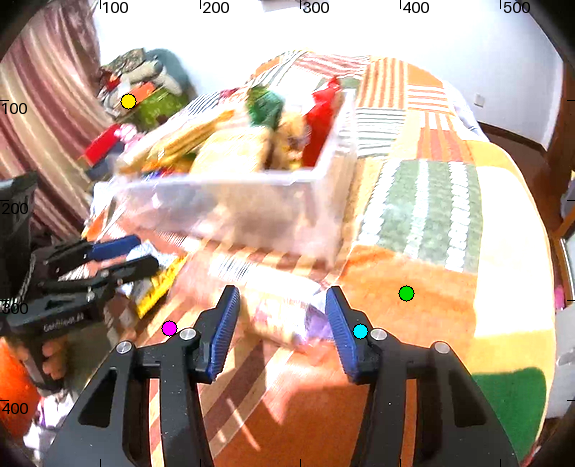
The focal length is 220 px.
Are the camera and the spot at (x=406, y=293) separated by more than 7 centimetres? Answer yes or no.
Yes.
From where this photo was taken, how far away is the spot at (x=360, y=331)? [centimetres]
Approximately 7.8 centimetres.
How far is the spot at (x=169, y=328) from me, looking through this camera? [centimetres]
Around 13.7 centimetres.
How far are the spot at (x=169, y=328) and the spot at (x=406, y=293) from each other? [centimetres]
That's roughly 16.5 centimetres.
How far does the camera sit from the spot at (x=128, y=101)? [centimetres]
It's roughly 100.7 centimetres from the lens.
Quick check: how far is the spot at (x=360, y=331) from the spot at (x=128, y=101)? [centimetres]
The distance is about 169.1 centimetres.
